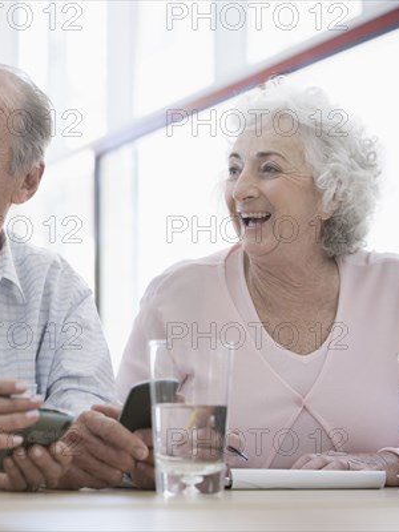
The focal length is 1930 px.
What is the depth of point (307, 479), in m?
1.915
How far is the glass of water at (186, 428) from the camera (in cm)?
174.9
